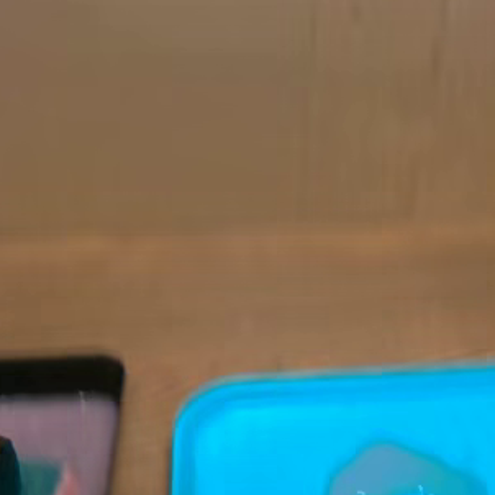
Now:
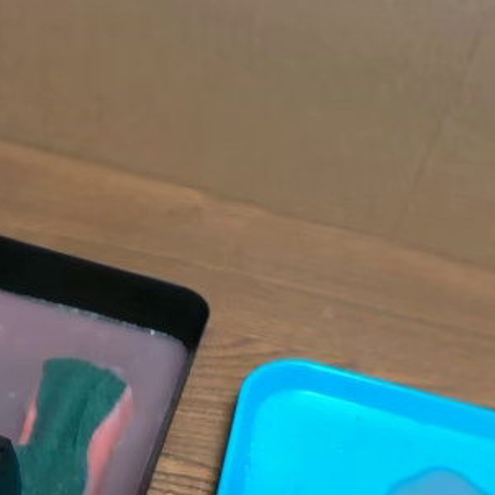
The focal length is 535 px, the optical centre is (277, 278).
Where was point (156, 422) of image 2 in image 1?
[102, 488]
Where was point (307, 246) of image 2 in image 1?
[218, 260]
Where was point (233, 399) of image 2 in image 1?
[169, 444]
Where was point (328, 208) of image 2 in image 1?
[230, 216]
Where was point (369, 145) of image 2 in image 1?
[248, 147]
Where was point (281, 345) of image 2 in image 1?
[208, 370]
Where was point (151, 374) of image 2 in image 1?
[88, 439]
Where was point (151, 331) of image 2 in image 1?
[80, 393]
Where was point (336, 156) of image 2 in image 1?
[221, 166]
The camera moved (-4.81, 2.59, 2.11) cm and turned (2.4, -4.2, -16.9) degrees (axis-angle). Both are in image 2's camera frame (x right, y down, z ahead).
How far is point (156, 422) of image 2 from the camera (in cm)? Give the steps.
In image 1: (102, 488)
Lens distortion: small
With the camera's turn undone = (102, 488) rotated by (-2.4, 4.2, 16.9) degrees = (86, 454)
Shift in x = 86 - 156 = -70 px
Pixels from centre = 86 - 277 = -191 px
Depth = (focal length * move right - pixels from centre * move ahead) / shift = (535 * (-4.81) - (-191) * 2.11) / (-70) = (-2573.35 - (-403.01)) / (-70) = -2170.34 / (-70) = 31.0 cm
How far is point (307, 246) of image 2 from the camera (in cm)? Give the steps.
In image 1: (218, 260)
Lens distortion: small
With the camera's turn undone = (218, 260) rotated by (-2.4, 4.2, 16.9) degrees = (261, 272)
Shift in x = 261 - 307 = -46 px
Pixels from centre = 261 - 277 = -16 px
Depth = (focal length * move right - pixels from centre * move ahead) / shift = (535 * (-4.81) - (-16) * 2.11) / (-46) = (-2573.35 - (-33.76)) / (-46) = -2539.59 / (-46) = 55.2 cm
